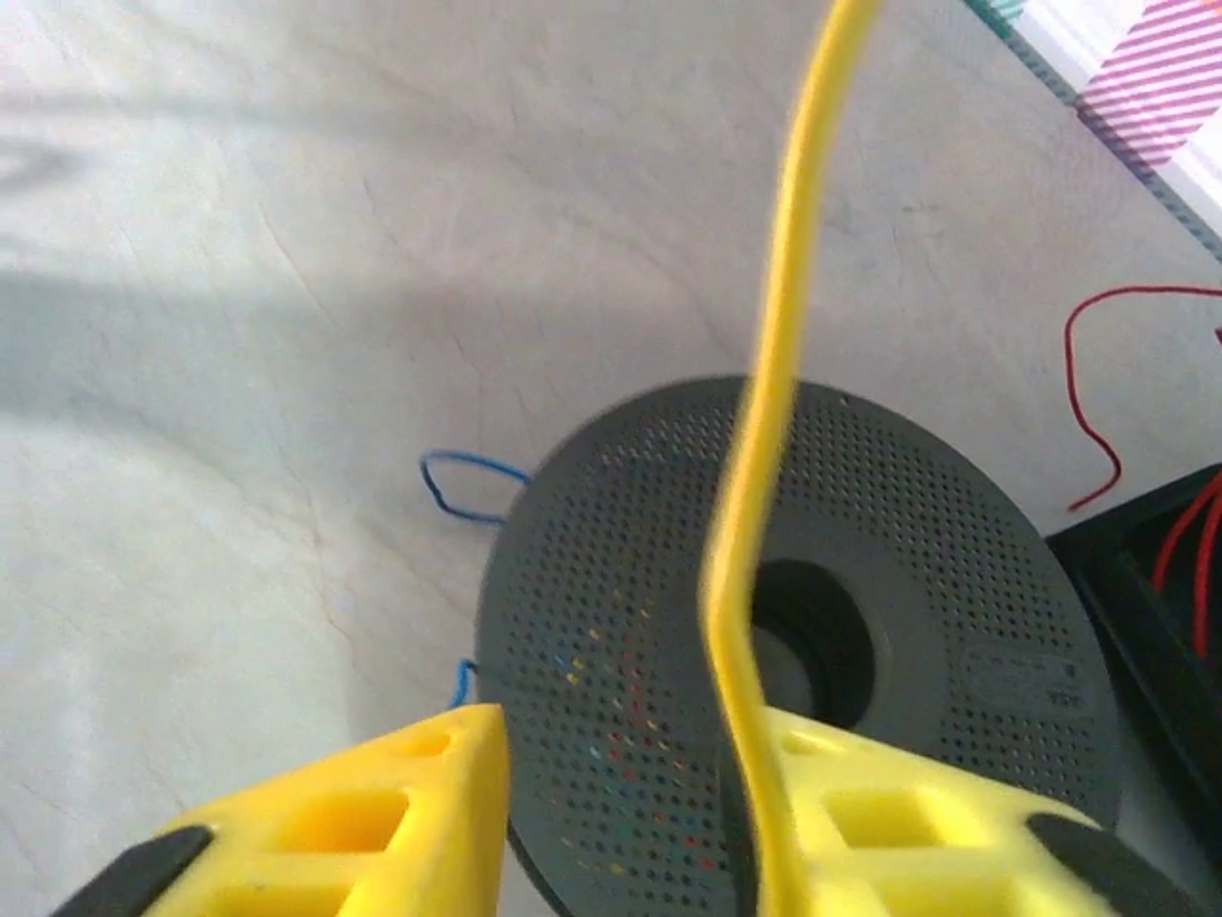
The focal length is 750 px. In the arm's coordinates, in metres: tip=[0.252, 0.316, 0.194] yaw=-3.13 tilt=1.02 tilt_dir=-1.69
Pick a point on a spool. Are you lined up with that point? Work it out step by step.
Spool: at (631, 554)
Where the gripper would land if lowered straight down: (522, 834)
Offset right in the picture ≈ 0.030 m
Offset up in the picture ≈ 0.079 m
Picture right, in the arm's axes = (cos(yaw), sin(yaw)) = (cos(-3.13), sin(-3.13)) = (-1.000, -0.012)
Picture up, in the arm's axes = (-sin(yaw), cos(yaw)) = (0.012, -1.000)
Move = offset right × picture right + offset up × picture up = 0.030 × (-1.000, -0.012) + 0.079 × (0.012, -1.000) = (-0.029, -0.079) m
Target = tip + move = (0.252, 0.316) + (-0.029, -0.079) = (0.223, 0.237) m
Length of the move = √((-0.029)² + (-0.079)²) = 0.084 m
Lined up (within 0.02 m)? 0.084 ≥ 0.02, so no
